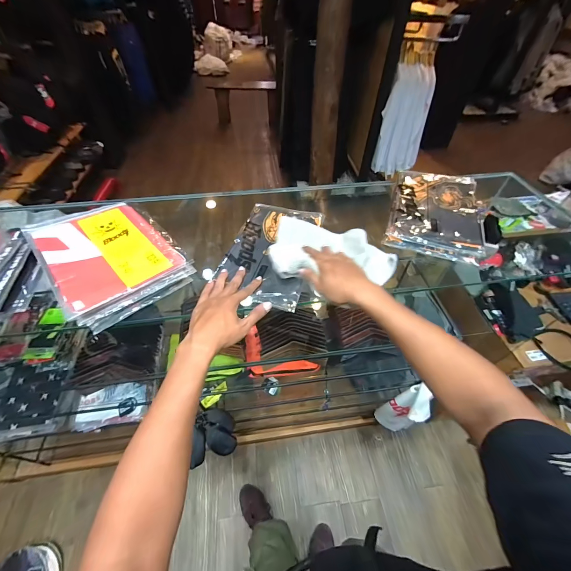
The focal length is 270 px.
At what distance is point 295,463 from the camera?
1314 millimetres

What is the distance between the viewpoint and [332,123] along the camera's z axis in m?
2.16

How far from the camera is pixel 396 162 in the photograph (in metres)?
2.31

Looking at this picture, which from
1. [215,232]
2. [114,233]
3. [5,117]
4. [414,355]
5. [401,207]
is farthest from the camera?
[215,232]

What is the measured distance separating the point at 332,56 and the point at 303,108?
48.4 centimetres

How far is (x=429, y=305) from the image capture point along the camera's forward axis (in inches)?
43.89

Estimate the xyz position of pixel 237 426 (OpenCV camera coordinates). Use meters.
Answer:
(-0.238, 0.694, 1.333)

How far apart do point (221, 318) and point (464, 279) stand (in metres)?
0.99

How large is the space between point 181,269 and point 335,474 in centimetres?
129.0

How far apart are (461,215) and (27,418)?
1.45 meters

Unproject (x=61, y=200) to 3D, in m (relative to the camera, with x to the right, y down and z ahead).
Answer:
(-1.698, -0.644, 2.056)

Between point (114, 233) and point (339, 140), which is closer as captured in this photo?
point (114, 233)

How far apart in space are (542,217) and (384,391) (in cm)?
102.2

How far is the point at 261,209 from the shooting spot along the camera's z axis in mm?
672

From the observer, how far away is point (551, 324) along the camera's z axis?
93.3 centimetres

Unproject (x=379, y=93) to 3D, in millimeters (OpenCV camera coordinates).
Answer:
(726, -1489, 2097)

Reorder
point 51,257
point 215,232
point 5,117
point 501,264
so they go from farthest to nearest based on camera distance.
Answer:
1. point 215,232
2. point 5,117
3. point 501,264
4. point 51,257

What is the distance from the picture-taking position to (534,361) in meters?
0.88

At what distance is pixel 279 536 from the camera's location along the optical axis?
0.94 m

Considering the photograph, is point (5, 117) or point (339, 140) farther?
point (339, 140)

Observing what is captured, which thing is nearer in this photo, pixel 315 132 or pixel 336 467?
pixel 336 467

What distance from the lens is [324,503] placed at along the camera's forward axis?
4.038 feet

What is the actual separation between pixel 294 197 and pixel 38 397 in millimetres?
2447
